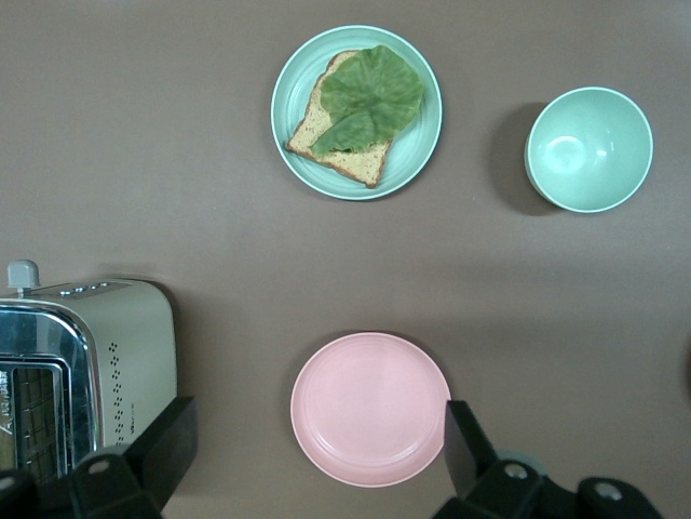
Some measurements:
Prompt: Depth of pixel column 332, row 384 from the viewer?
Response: It's about 21.2 in away.

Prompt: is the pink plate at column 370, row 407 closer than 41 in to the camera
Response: yes

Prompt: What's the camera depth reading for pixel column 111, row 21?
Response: Depth: 20.0 in.

